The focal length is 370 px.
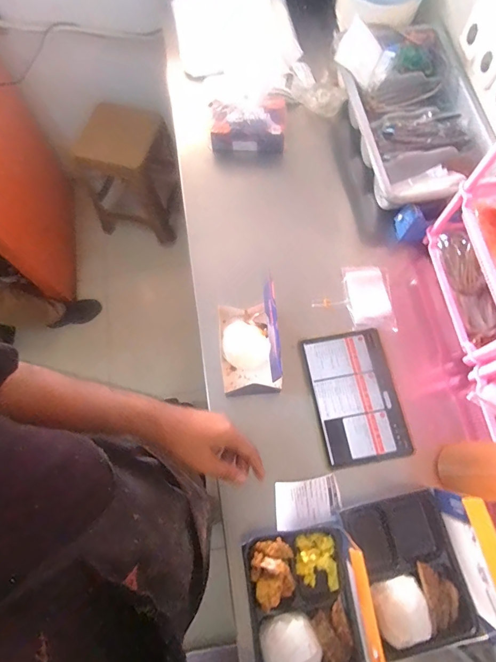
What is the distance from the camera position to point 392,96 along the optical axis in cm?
89.3

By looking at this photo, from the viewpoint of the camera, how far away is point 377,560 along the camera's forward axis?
634 mm

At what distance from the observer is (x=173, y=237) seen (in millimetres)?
1731

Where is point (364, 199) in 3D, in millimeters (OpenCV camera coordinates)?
(283, -320, 906)

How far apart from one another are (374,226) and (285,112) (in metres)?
0.353

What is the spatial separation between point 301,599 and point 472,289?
64.4 cm

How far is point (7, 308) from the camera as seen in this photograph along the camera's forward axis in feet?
5.090

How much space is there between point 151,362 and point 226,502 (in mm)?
1098

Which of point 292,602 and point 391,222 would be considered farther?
point 391,222

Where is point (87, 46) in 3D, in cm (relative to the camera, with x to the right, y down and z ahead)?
(-55.2, -98.0, 127.8)

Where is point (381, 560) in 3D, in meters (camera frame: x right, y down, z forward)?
(0.227, 0.391, 0.632)

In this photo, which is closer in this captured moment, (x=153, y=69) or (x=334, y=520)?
(x=334, y=520)

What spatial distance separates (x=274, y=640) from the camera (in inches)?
22.50

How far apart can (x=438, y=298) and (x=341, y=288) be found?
0.807 ft

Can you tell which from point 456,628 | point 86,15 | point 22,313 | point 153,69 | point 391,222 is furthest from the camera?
point 22,313

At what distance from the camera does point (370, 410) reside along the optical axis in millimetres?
715

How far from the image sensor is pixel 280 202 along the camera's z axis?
0.917 meters

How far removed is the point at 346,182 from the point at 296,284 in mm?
316

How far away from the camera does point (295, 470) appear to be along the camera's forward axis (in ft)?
2.437

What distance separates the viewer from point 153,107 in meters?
1.547

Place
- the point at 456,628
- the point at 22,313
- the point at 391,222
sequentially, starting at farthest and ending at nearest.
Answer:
the point at 22,313 → the point at 391,222 → the point at 456,628

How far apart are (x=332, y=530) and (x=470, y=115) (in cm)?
94.5

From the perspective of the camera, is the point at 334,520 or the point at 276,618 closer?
the point at 276,618
